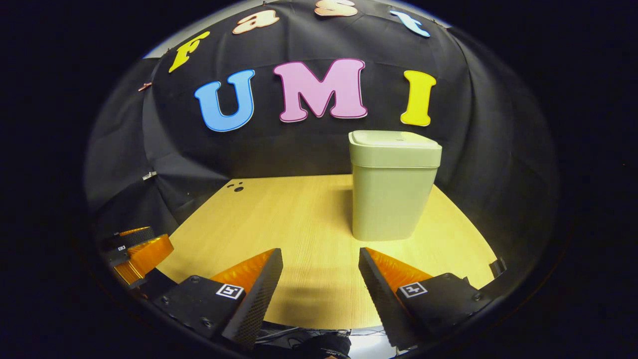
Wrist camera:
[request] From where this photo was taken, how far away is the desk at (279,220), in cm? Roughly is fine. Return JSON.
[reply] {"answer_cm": 52}
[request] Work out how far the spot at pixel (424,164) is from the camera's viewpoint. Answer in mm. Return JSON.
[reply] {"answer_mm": 267}
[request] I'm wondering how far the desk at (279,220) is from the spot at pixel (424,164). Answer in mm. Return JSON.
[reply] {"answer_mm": 466}
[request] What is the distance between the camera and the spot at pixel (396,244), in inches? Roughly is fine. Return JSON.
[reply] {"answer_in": 15}
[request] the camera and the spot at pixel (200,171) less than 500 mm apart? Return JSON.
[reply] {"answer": false}
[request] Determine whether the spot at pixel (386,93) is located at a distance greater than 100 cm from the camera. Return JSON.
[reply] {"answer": false}
